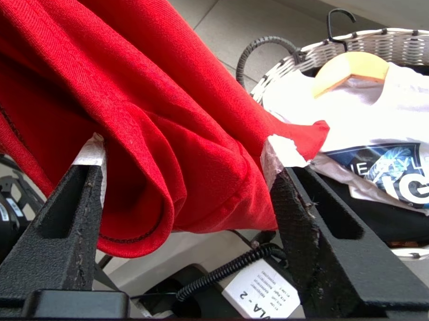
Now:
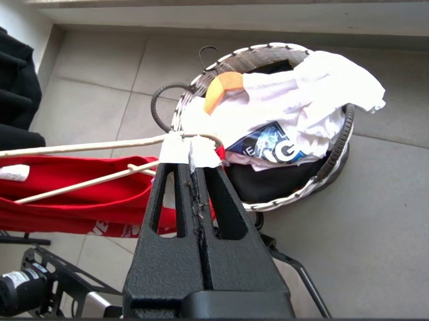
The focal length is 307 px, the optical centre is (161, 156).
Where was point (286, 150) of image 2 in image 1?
[416, 188]
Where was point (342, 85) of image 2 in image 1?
out of view
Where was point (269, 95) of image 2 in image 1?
[415, 105]
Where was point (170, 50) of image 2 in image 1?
[251, 10]
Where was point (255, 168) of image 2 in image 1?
[353, 193]
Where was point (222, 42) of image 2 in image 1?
[320, 24]
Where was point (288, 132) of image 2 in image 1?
[427, 165]
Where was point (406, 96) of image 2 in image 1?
out of view
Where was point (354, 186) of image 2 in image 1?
hidden
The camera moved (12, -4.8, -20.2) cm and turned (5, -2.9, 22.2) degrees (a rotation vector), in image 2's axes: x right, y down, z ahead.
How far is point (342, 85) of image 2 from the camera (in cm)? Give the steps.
Same point in image 1: out of view, so can't triangulate
Depth by eye ≈ 52.5 cm
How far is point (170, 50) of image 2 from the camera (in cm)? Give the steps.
Same point in image 1: (251, 10)
Lens distortion: small
With the camera's turn undone = (251, 10) rotated by (-5, 2.9, -22.2) degrees = (208, 15)
Parallax in x = 208 - 170 = 38 px
Pixels from centre = 208 - 161 = 47 px
Depth = (focal length * move right - pixels from centre * move ahead) / parallax = (307 * 12 - 47 * (-20.2)) / 38 = (3684 - (-949.4)) / 38 = 4633.4 / 38 = 121.9 cm
